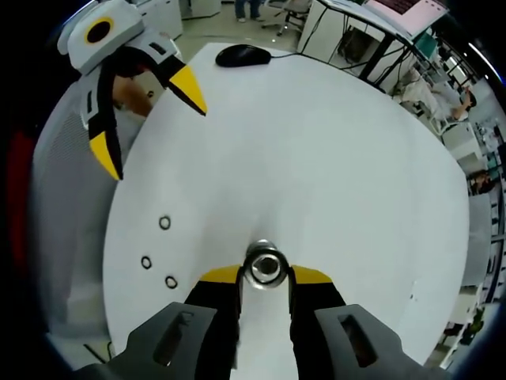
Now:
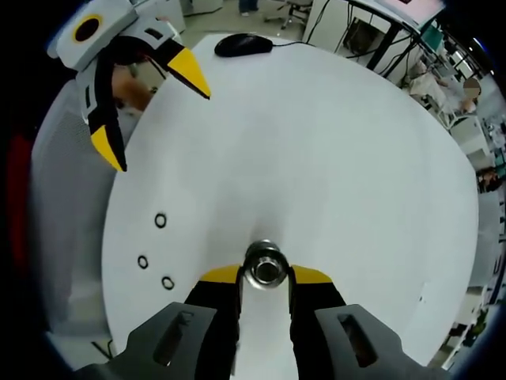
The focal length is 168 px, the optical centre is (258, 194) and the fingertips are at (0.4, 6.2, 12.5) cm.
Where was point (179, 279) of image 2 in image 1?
[182, 279]
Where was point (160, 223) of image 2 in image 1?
[165, 225]
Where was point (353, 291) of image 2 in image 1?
[350, 289]
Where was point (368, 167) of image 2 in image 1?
[358, 173]
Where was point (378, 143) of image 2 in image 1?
[368, 151]
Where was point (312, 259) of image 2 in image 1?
[307, 258]
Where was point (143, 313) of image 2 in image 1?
[143, 312]
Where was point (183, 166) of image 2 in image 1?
[185, 173]
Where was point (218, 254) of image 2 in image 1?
[218, 254]
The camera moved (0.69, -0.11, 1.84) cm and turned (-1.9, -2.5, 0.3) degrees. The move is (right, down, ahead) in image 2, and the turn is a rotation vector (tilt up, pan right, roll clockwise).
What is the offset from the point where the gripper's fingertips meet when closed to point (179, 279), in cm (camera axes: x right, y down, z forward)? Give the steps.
Same point in image 1: (182, 279)
Lens distortion: too large to triangulate
Depth by eye ≈ 16.7 cm
Right of the camera ≈ -9.5 cm
Down from the camera ≈ 10.3 cm
From the fingertips = (right, down, depth) − fingertips = (-9.5, 10.3, 16.7) − (0.4, 6.2, 12.5) = (-9.9, 4.1, 4.2) cm
Would closing now pinch that exact spot? no
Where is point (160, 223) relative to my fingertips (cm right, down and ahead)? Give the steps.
Same point in image 1: (165, 225)
Lens distortion: too large to triangulate
Depth by eye ≈ 17.8 cm
Right of the camera ≈ -12.0 cm
Down from the camera ≈ 3.5 cm
From the fingertips = (right, down, depth) − fingertips = (-12.0, 3.5, 17.8) − (0.4, 6.2, 12.5) = (-12.4, -2.7, 5.3) cm
Would closing now pinch that exact spot? no
